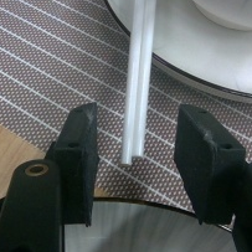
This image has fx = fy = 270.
the spot at (134, 219) depth (from camera)	9.1 cm
the spot at (138, 225) distance from viewpoint	9.2 cm
depth reading for the spot at (34, 168)	7.1 cm
Euclidean distance the spot at (164, 51) to the spot at (138, 225)	9.9 cm
camera-to-spot at (164, 51) distance	15.3 cm
the spot at (185, 244) depth	9.3 cm
camera depth of the spot at (223, 60)	15.7 cm
the spot at (35, 127) range from camera	13.8 cm
